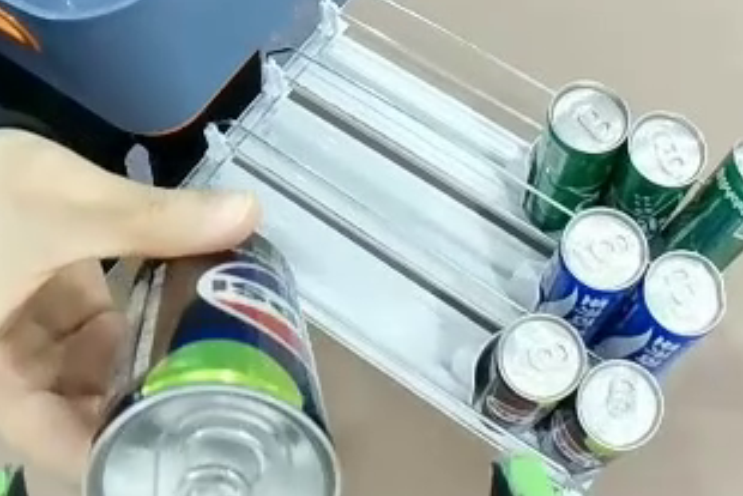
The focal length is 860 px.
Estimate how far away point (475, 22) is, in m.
0.71
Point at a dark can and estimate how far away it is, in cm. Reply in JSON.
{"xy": [533, 365], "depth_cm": 46.9}
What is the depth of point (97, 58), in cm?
35.3
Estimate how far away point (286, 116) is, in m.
0.69
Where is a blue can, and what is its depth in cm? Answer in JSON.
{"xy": [677, 305], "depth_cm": 45.2}
